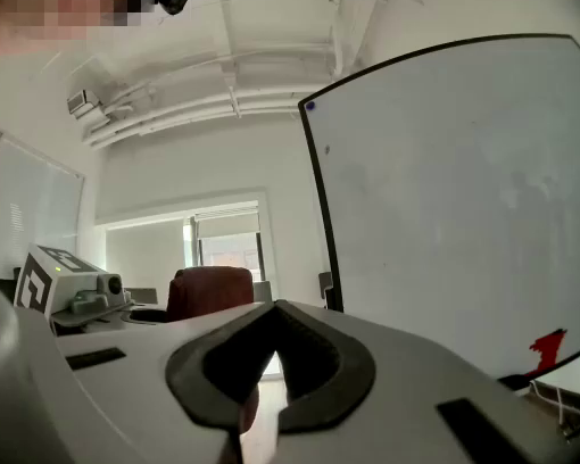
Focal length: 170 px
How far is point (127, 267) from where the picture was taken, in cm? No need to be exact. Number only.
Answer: 159
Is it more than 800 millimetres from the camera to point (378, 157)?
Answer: Nope.
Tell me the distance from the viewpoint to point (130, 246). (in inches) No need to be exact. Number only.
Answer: 64
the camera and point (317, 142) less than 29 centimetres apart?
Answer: Nope.
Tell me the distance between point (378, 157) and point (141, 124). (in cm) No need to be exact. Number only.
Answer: 244
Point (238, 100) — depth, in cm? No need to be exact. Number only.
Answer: 148
